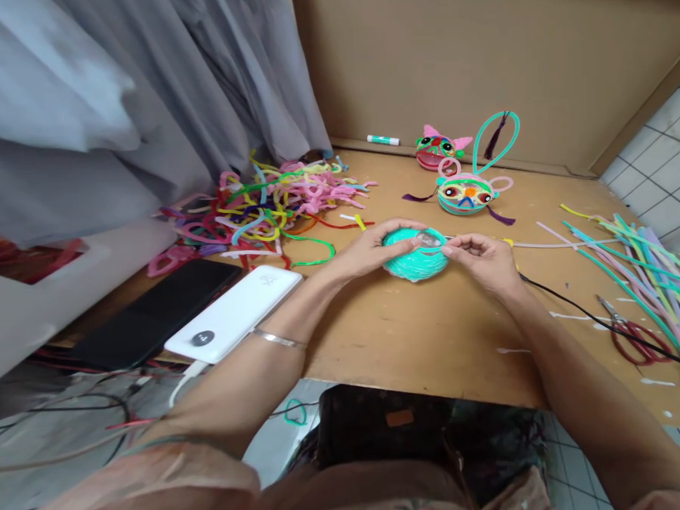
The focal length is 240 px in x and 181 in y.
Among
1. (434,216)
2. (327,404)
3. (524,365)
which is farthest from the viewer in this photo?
(434,216)

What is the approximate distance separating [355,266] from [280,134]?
0.389 metres

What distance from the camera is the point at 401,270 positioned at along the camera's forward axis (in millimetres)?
301

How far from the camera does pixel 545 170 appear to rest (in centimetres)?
56.1

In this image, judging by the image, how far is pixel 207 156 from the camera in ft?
1.389

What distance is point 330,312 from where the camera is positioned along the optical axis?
0.338 meters

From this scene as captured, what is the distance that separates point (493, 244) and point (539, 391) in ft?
0.729

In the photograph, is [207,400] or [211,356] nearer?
[207,400]

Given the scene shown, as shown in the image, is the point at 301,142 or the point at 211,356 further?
the point at 301,142

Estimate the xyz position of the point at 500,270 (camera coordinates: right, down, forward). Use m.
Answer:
(0.176, 0.024, 0.227)

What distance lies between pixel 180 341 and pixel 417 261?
0.911 feet

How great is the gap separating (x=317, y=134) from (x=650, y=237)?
77.3 centimetres

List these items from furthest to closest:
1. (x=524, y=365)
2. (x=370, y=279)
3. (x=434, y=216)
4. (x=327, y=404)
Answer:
(x=434, y=216) > (x=327, y=404) > (x=370, y=279) > (x=524, y=365)

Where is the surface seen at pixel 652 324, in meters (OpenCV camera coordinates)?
(0.440, 0.138, 0.227)

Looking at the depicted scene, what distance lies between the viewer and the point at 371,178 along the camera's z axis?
0.589 m

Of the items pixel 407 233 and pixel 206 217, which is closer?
pixel 407 233

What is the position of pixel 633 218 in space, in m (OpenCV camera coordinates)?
(0.670, -0.112, 0.374)

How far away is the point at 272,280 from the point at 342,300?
0.319 feet

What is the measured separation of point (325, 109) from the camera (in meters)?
0.787

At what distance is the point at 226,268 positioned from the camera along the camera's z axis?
40.5cm

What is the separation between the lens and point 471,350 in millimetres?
262

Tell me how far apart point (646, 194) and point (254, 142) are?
89.6cm

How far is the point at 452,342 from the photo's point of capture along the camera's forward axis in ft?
0.898
